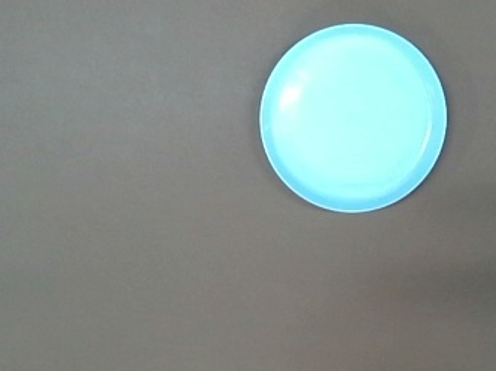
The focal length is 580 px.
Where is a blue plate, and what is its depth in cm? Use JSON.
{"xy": [353, 118], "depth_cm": 58.3}
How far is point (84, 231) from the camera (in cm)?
62.0
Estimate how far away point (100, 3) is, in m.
0.582
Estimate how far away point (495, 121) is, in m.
0.585
